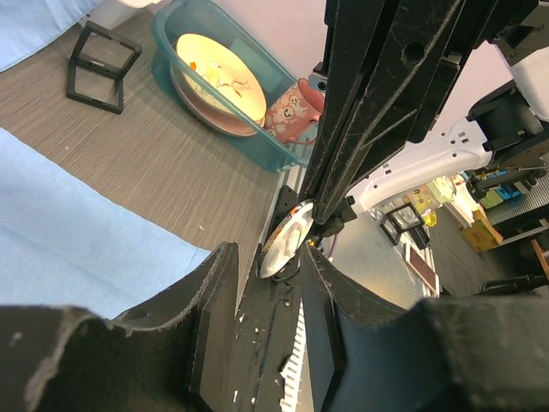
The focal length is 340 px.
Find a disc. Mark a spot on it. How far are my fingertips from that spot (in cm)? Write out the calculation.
Where the fingertips would meet: pixel (267, 249), depth ≈ 14.9 cm
Disc: pixel (283, 244), depth ≈ 14.7 cm
Ahead = object depth - fingertip depth = 14.7 - 14.9 = -0.2 cm
Right of the fingertips ≈ 0.7 cm
Down from the fingertips ≈ -0.2 cm
Distance = √(ahead² + right² + down²) = √((-0.2)² + 0.7² + (-0.2)²) = 0.8 cm
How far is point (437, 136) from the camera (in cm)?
47.0
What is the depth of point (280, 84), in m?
0.733
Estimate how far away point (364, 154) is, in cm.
16.6
